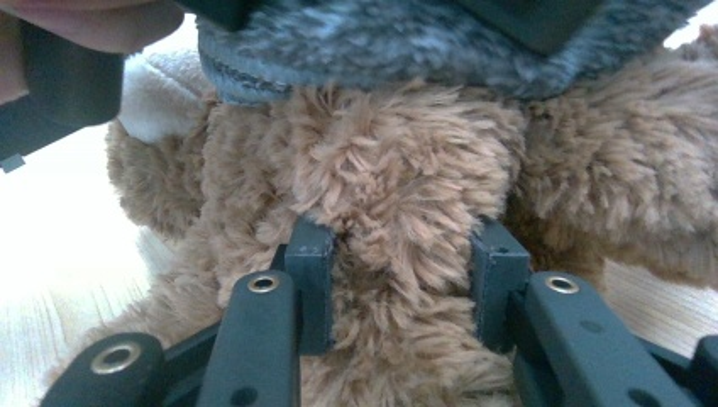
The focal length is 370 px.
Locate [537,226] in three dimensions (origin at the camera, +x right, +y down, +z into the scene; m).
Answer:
(0.048, 0.006, 0.097)

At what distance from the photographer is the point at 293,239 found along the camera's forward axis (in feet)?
0.255

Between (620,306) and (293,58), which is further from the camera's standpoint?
(620,306)

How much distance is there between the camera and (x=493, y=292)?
0.246ft

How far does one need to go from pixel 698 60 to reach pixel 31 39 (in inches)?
6.57

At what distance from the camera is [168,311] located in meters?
0.105

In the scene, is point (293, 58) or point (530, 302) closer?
point (530, 302)

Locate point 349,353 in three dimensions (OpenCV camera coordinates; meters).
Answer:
(-0.002, 0.033, 0.080)

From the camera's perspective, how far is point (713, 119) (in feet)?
0.254

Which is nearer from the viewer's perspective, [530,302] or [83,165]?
[530,302]

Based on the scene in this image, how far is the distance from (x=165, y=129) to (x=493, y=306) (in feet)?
0.473

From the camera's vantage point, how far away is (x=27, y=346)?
0.197 metres

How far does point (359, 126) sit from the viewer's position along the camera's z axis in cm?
8.0

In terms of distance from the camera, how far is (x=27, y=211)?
1.050 feet

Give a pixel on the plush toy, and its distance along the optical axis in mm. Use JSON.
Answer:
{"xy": [381, 170], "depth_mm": 79}

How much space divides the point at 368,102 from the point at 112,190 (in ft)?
1.022

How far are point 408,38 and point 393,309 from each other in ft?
0.214

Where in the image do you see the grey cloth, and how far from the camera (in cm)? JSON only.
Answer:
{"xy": [381, 43], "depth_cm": 9.2}

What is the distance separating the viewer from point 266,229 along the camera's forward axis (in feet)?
0.298
